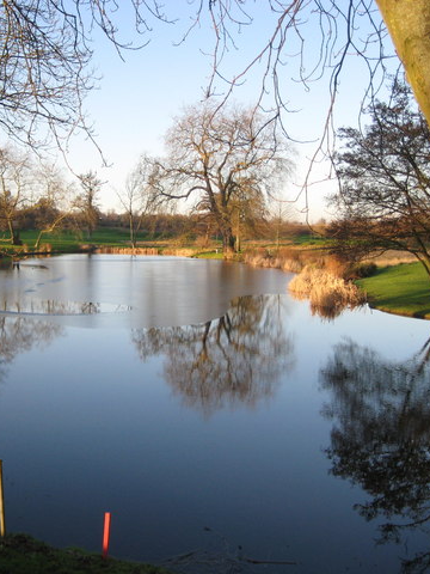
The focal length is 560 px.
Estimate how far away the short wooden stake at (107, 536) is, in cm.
421.1
